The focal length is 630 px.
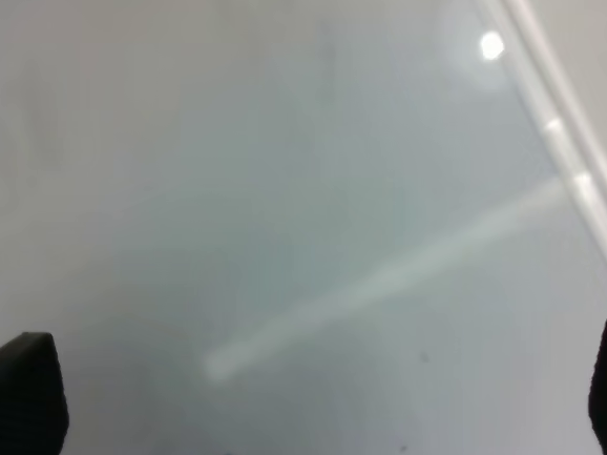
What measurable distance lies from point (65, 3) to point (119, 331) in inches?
7.26

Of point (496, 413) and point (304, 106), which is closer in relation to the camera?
point (496, 413)

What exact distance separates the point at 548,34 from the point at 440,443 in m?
0.18

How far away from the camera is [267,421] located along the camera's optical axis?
0.921 feet

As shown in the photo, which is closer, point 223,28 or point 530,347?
point 530,347

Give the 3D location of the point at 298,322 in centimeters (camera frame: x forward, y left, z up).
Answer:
(28.7, 0.2, -4.3)

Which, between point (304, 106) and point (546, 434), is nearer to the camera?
point (546, 434)

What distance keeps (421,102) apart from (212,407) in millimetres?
170

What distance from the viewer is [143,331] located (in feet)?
1.00

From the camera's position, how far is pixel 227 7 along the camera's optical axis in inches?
12.98

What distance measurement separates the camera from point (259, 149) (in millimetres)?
310

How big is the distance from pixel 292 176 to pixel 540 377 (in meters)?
0.14

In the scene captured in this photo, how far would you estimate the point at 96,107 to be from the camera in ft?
1.11

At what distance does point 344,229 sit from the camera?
0.955 ft

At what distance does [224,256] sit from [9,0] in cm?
20.1

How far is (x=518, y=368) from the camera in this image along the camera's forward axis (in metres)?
0.26

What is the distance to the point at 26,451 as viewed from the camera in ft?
0.35

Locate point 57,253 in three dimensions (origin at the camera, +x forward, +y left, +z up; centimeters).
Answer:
(32.5, 12.5, -1.3)

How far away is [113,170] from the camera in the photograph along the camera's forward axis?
0.33m

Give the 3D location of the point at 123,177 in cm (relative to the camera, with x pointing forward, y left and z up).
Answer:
(32.5, 9.2, 2.6)

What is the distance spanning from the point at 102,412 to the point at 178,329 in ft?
0.17
